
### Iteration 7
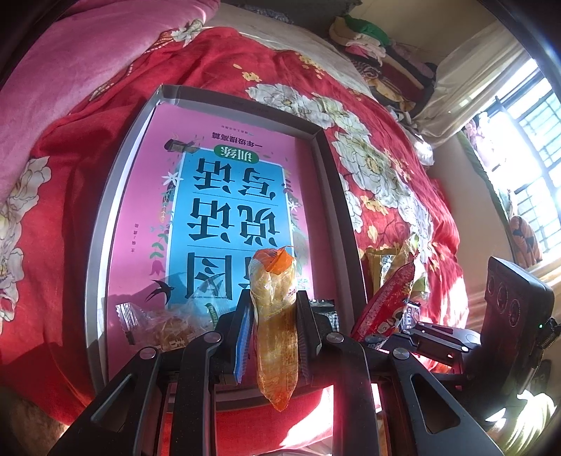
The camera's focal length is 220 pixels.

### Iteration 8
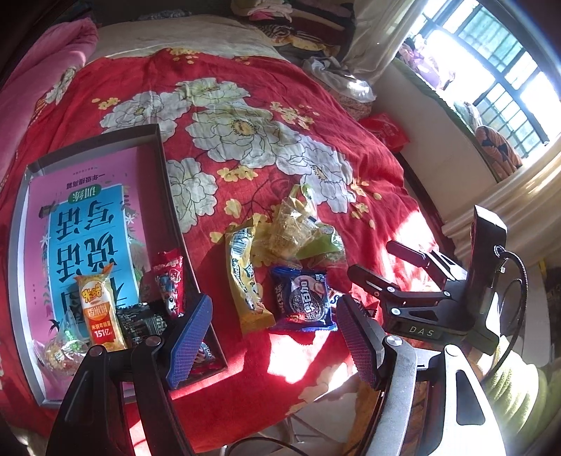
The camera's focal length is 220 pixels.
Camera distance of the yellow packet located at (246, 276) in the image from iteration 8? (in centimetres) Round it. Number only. 21
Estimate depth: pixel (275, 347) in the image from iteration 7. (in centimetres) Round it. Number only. 10

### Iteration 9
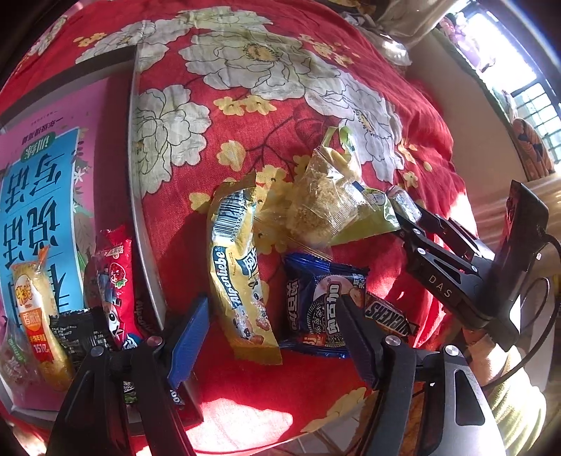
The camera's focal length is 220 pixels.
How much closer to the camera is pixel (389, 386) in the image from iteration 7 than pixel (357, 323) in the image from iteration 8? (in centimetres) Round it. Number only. 3
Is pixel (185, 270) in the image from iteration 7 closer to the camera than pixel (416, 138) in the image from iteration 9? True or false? true
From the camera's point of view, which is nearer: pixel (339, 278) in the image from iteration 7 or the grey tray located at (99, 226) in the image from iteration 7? grey tray located at (99, 226) in the image from iteration 7
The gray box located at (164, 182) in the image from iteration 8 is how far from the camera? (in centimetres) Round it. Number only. 22
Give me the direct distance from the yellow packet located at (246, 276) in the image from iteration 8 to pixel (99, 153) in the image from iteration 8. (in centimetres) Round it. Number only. 26
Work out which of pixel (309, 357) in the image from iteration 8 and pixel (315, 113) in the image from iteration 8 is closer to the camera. pixel (309, 357) in the image from iteration 8
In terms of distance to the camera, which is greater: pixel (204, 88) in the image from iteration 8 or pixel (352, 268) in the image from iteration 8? pixel (204, 88) in the image from iteration 8
